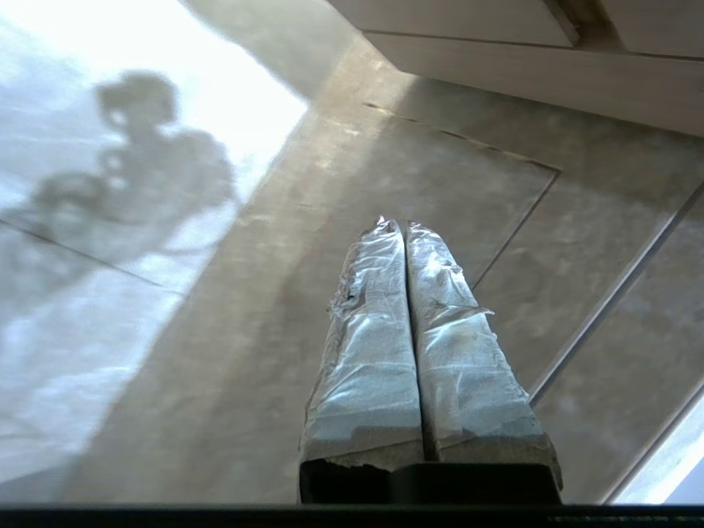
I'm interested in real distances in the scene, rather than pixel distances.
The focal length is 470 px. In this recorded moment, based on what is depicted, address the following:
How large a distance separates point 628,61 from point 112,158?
0.597m

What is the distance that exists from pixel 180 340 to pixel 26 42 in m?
0.410

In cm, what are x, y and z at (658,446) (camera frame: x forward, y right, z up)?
(21.6, 14.4, -8.6)

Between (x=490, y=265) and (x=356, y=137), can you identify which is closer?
(x=490, y=265)

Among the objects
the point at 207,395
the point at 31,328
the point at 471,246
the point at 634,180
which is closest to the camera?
the point at 634,180

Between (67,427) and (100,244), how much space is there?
0.332 metres

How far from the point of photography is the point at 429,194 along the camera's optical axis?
0.417m

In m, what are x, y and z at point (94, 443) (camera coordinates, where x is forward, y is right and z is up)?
(0.770, -0.420, -0.293)

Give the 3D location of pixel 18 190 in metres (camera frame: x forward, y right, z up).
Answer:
(0.586, -0.413, 0.091)

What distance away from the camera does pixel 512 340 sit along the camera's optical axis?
0.968 ft

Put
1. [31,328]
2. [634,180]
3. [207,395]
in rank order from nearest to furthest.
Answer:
[634,180] → [207,395] → [31,328]

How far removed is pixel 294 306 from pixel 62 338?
42.1 centimetres

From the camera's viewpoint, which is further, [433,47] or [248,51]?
[248,51]

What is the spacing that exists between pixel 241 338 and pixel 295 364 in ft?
0.425

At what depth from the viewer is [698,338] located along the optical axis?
0.725 feet

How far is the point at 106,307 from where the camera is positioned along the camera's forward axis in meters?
0.706

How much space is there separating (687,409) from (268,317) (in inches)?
15.89

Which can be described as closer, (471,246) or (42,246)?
(471,246)

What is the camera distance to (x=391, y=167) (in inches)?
19.00

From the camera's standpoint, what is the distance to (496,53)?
0.304 metres

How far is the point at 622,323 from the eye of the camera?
0.821ft

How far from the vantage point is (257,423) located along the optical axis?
0.453 m

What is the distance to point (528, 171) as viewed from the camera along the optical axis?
0.345 m
